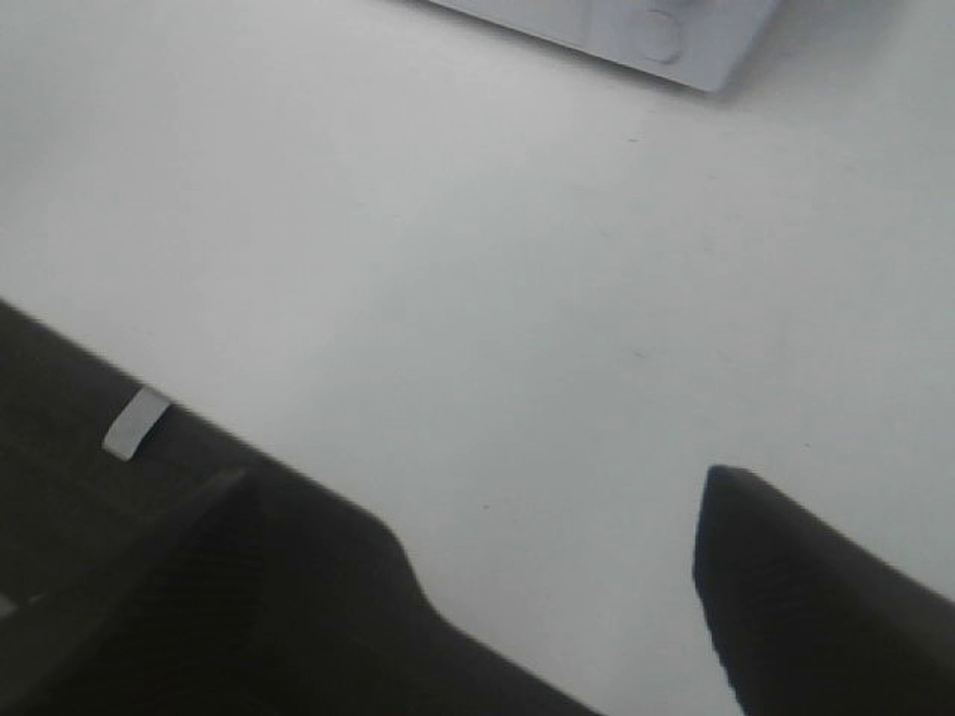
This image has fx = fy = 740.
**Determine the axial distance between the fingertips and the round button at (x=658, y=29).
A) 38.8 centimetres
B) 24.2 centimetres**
A)

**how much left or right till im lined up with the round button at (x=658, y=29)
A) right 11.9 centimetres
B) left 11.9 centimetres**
A)

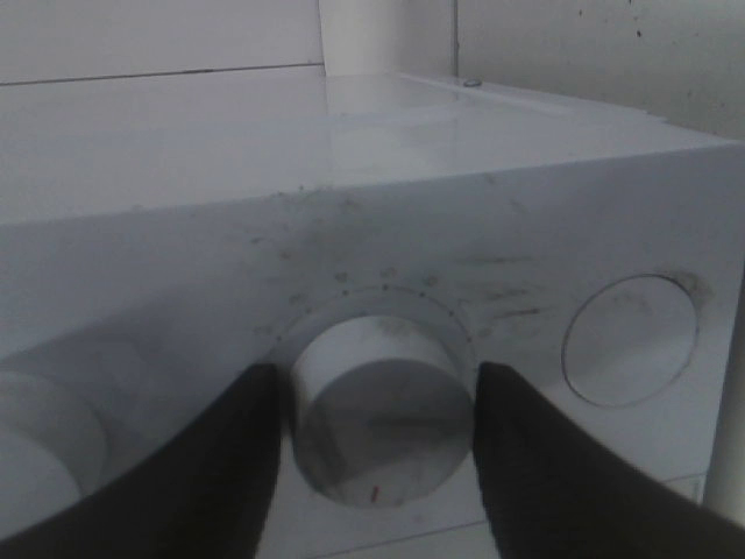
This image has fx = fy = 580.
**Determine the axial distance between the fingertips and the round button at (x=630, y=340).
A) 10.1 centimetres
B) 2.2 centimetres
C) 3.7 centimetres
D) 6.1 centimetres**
B)

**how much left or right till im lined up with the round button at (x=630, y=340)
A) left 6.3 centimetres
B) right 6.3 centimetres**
B)

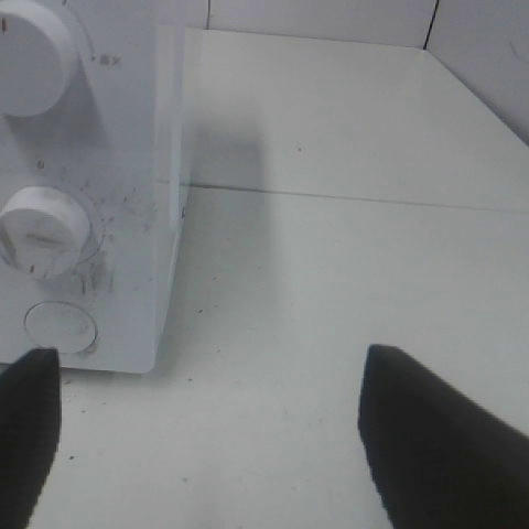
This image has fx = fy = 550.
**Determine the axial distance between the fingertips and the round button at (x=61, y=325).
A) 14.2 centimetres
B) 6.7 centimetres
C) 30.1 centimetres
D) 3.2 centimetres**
A)

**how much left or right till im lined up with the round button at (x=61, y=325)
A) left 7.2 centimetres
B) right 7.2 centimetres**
A)

